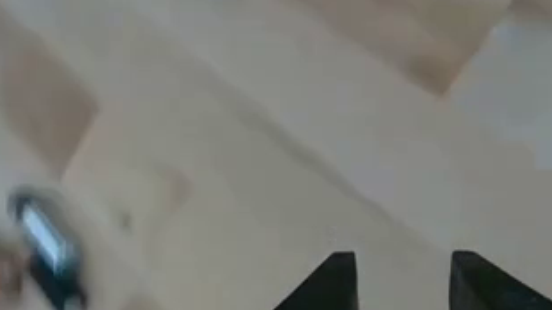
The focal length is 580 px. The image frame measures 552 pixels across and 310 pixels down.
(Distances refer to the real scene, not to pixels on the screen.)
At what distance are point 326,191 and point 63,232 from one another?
0.147 m

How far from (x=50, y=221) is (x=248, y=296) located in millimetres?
119

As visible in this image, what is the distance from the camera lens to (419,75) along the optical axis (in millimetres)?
201

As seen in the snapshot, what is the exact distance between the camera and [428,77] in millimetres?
199

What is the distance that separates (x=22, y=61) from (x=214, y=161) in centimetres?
14.9

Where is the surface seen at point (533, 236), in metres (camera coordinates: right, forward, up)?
(0.081, 0.171, -0.025)

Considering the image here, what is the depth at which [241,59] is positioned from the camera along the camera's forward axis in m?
0.246

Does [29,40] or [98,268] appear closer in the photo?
[98,268]

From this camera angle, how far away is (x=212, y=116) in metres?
0.250

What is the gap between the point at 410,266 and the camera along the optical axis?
192 millimetres

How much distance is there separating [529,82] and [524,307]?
122mm

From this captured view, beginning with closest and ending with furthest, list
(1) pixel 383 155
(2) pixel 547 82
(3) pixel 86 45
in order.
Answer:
(2) pixel 547 82, (1) pixel 383 155, (3) pixel 86 45

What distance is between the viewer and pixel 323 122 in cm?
22.0

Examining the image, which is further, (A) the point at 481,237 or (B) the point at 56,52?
(B) the point at 56,52

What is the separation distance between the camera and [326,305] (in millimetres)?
79

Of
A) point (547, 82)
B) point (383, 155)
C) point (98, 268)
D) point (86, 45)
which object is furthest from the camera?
point (86, 45)

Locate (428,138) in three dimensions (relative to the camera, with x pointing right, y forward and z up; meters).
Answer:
(0.053, 0.195, 0.006)

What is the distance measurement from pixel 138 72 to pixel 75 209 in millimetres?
73

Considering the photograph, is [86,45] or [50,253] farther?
[86,45]

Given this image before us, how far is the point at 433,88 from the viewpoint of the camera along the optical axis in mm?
197

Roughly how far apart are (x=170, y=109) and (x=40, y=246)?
0.297ft

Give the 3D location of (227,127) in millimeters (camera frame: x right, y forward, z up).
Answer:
(-20, 245, 11)

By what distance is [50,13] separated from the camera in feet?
1.059
